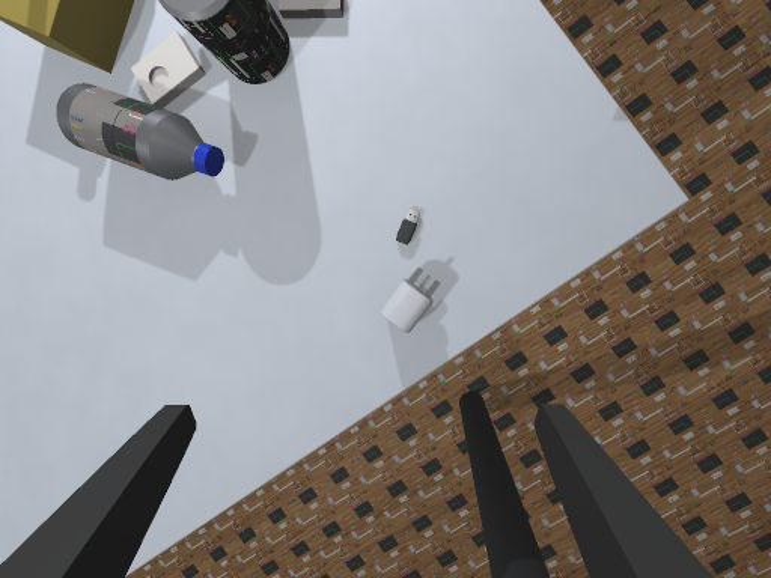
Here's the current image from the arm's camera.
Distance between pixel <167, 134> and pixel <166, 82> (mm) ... 99 mm
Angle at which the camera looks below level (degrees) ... 82°
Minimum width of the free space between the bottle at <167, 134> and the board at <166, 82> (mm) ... 9 mm
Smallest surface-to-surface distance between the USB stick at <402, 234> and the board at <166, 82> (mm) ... 272 mm
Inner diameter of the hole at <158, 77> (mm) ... 24 mm
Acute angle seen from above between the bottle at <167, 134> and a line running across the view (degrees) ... 20°
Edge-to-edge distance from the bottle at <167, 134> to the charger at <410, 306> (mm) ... 222 mm
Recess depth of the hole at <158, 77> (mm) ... 5 mm
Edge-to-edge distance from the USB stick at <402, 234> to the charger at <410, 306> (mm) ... 26 mm
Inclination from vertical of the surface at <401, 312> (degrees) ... 90°
